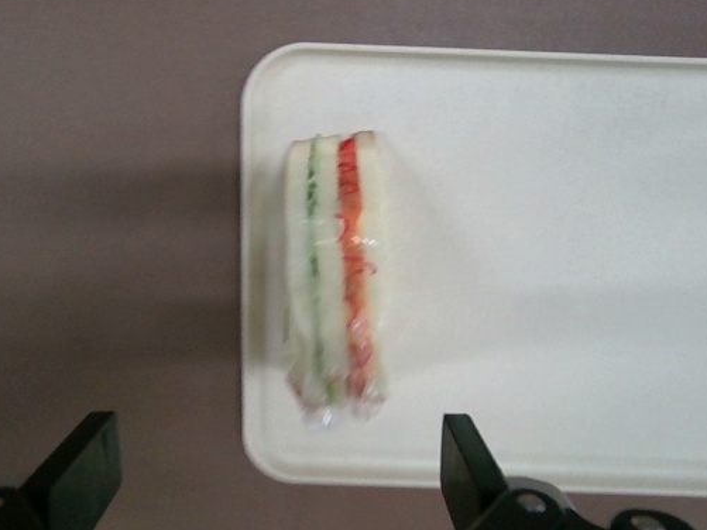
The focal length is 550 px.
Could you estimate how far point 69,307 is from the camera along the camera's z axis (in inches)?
13.03

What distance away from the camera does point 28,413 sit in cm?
35.0

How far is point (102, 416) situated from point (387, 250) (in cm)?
21.1

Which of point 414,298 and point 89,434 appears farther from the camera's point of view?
point 414,298

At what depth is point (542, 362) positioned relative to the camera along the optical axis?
350mm

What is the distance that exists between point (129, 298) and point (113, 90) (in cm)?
12.3

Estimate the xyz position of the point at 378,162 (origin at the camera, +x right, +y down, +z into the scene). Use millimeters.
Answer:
(13, -55, 293)

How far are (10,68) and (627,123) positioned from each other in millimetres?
348

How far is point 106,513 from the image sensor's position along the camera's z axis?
14.66 inches

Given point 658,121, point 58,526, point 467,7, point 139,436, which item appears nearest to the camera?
point 58,526

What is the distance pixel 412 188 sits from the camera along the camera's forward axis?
31.8cm

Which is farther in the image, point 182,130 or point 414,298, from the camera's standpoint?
point 414,298

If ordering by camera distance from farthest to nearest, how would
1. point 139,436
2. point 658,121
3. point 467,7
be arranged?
point 139,436, point 658,121, point 467,7

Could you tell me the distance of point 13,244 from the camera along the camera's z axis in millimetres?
319

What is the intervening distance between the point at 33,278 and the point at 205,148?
136 millimetres

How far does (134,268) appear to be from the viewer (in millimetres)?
326

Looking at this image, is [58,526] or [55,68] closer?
[58,526]

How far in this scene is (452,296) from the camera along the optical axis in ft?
1.10

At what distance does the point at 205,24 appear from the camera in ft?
0.95

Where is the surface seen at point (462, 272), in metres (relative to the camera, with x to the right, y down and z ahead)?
(0.065, 0.004, 0.333)

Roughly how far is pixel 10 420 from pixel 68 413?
4.0cm

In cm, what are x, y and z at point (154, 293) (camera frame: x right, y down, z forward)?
(-12.2, 1.8, 33.0)

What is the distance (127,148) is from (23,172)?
0.07 m
